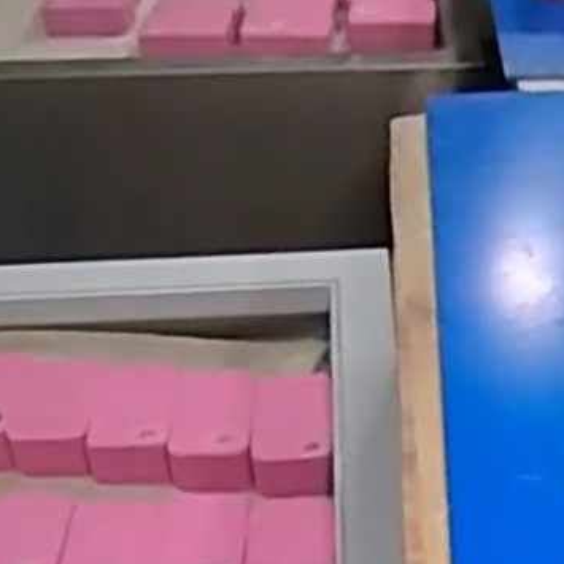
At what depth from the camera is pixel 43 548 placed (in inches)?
22.61

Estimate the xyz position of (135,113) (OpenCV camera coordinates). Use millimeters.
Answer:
(-104, -119, 852)

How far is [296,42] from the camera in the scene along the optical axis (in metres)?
0.918

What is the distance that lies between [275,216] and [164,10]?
7.41 inches

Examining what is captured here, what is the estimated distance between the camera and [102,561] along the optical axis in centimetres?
56.0

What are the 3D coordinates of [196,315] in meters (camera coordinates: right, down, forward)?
(-0.054, 0.022, 0.738)

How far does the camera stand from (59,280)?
2.425 ft

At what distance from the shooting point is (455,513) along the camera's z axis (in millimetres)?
349

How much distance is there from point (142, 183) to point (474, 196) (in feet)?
1.368

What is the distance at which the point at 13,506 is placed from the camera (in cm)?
61.6

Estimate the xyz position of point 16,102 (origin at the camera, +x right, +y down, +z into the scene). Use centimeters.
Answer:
(-18.6, -12.5, 84.4)

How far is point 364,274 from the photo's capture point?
2.400 feet

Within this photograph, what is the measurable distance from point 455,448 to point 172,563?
230 mm

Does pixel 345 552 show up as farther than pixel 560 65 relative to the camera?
No

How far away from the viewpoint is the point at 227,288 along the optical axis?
0.735 metres

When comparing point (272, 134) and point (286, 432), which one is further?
point (272, 134)

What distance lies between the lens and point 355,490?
59.5 centimetres

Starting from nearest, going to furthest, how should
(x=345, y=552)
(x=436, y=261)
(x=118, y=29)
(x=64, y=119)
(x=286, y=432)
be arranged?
(x=436, y=261)
(x=345, y=552)
(x=286, y=432)
(x=64, y=119)
(x=118, y=29)

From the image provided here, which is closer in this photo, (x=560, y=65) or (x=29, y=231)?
(x=560, y=65)

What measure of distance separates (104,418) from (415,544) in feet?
1.069

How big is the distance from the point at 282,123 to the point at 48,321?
0.786 ft

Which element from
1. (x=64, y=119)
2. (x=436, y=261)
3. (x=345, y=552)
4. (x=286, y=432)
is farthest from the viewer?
(x=64, y=119)

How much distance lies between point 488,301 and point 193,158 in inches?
17.84
